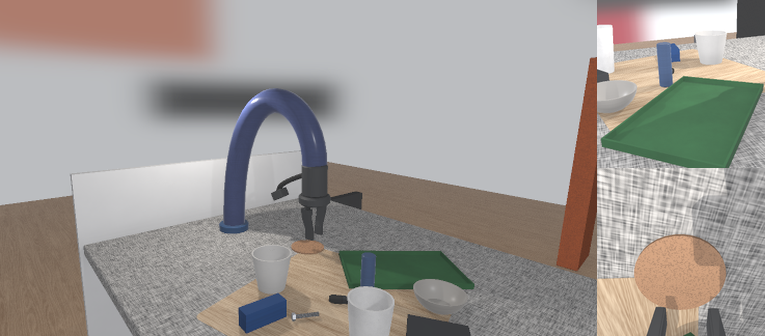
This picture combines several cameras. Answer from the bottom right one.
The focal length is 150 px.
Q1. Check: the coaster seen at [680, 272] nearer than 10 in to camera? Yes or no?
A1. yes

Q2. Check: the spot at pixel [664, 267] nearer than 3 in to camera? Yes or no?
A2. no

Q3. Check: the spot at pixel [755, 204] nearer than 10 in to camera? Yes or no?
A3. yes

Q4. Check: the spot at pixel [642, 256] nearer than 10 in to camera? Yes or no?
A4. yes

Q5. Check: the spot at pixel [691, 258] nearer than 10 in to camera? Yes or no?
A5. yes

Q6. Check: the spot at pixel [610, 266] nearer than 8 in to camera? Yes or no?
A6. yes

